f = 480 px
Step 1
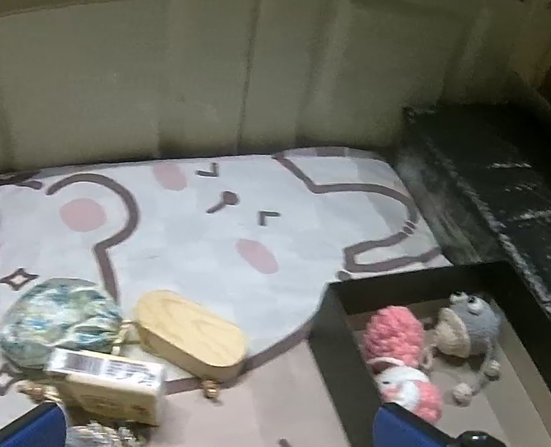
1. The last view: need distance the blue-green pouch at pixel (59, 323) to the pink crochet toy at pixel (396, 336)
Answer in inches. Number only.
9.8
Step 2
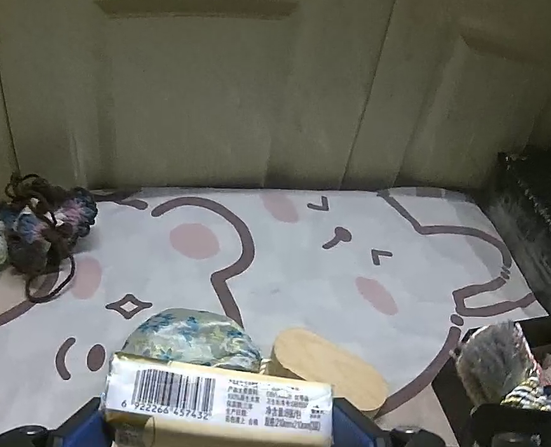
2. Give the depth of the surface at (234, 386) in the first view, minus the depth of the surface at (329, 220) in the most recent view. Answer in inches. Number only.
-5.9
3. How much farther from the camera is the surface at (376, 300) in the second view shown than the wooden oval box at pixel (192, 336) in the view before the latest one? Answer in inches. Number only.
3.3
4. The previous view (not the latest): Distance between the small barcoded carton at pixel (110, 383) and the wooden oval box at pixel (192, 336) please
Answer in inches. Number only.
3.3
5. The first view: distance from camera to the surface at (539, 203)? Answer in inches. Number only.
18.1
